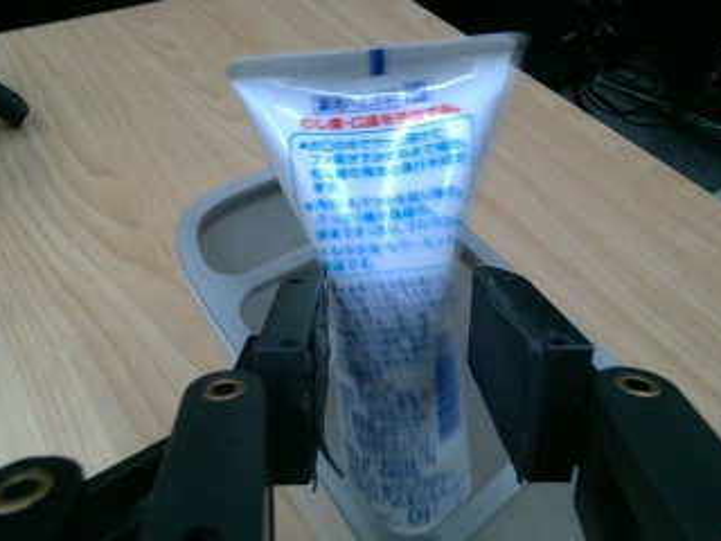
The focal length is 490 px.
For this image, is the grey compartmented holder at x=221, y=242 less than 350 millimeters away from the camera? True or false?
true
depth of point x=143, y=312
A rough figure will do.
roughly 254 millimeters
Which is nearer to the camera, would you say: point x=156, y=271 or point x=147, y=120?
point x=156, y=271
